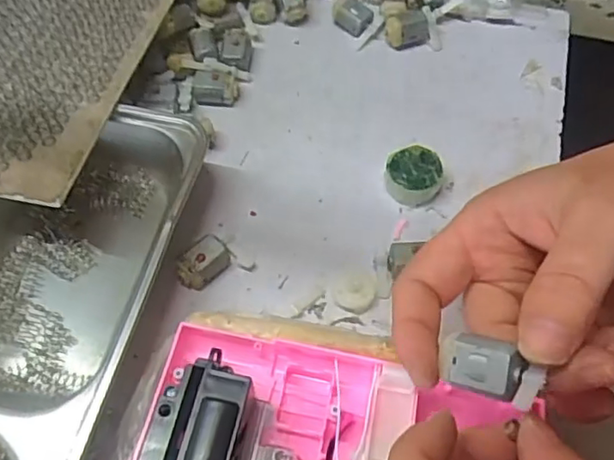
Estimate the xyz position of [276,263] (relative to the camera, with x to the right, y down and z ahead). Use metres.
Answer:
(-0.017, 0.019, 0.334)

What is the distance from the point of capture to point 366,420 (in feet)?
0.836

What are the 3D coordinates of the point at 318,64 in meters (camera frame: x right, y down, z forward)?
(0.008, -0.113, 0.410)

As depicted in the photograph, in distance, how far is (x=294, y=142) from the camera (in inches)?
14.87

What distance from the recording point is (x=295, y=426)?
26.0cm

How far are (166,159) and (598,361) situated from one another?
24.3 cm

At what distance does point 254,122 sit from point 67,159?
0.124 m

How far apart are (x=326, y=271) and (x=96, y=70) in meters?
0.173

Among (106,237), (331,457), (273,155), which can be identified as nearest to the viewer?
(331,457)

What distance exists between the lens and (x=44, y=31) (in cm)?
35.7

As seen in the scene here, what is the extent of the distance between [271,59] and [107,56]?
11.3 cm

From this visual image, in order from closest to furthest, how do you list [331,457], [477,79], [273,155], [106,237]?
1. [331,457]
2. [106,237]
3. [273,155]
4. [477,79]

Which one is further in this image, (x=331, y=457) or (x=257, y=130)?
(x=257, y=130)

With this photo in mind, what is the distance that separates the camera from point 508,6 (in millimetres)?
429

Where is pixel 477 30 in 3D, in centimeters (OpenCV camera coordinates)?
(12.2, -14.3, 42.9)

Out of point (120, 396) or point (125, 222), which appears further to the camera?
point (125, 222)

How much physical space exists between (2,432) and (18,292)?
0.084 m

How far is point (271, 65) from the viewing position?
407 mm

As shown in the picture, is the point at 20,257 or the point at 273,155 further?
the point at 273,155

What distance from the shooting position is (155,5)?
0.377m

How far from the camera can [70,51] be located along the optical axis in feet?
1.140

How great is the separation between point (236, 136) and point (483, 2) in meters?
0.210

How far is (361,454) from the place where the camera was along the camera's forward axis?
0.249m
